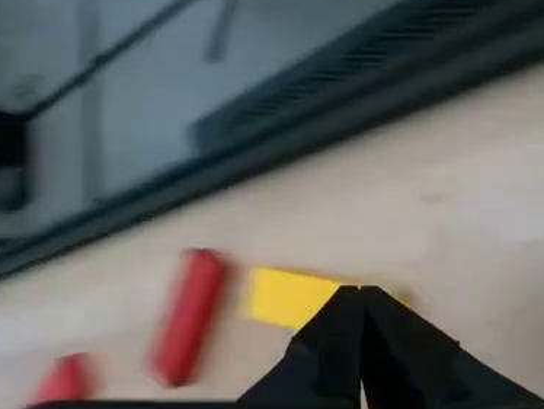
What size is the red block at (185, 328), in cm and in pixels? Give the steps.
Real size ≈ 8.2 cm
Edge pixels: (167, 385), (211, 251)
Size in pixels = √((211 - 167)² + (385 - 251)²) = 141 px
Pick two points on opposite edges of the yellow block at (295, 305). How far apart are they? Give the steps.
Real size ≈ 2.6 cm
Edge pixels: (291, 328), (302, 274)
Size in pixels = √((302 - 291)² + (328 - 274)²) = 55 px
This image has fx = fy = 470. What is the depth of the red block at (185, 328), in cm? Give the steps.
Depth = focal length × real size / size in pixels = 470 × 8.2 / 141 = 27.3 cm
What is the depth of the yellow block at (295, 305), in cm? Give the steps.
Depth = focal length × real size / size in pixels = 470 × 2.6 / 55 = 22.2 cm
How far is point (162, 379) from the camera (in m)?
0.274
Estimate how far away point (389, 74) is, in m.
0.209
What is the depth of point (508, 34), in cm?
18.1
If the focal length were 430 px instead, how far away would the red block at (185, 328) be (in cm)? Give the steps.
Depth = focal length × real size / size in pixels = 430 × 8.2 / 141 = 25.0 cm
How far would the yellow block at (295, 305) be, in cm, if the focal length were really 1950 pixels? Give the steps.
Depth = focal length × real size / size in pixels = 1950 × 2.6 / 55 = 92.2 cm
